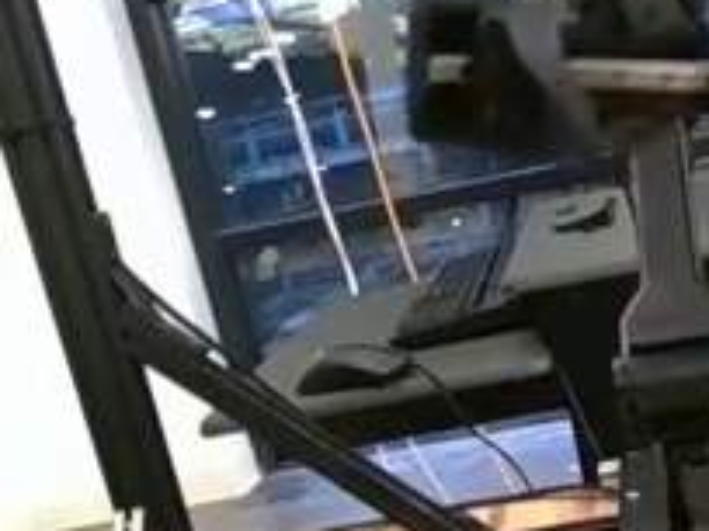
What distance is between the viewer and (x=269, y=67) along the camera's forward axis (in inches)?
148.28

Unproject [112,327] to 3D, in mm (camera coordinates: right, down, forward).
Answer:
(-144, 40, 734)

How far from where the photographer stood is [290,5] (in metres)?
3.692

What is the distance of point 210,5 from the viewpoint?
3767mm

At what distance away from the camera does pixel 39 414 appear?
3640 millimetres

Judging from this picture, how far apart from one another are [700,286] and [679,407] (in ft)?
0.253

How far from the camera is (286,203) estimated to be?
3.813 meters

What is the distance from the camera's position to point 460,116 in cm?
45.2

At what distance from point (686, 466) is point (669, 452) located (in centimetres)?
2.1

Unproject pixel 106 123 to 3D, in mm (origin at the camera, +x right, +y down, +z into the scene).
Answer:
(-738, -429, 3749)

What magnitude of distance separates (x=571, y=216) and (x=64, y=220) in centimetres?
74.1

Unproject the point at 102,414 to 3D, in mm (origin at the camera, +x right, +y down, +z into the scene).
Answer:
(-153, 95, 742)

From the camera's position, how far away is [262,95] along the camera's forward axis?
3792mm

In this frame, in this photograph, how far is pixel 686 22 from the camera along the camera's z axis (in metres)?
0.442

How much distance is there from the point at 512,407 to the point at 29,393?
9.164 ft

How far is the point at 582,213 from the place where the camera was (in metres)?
1.314
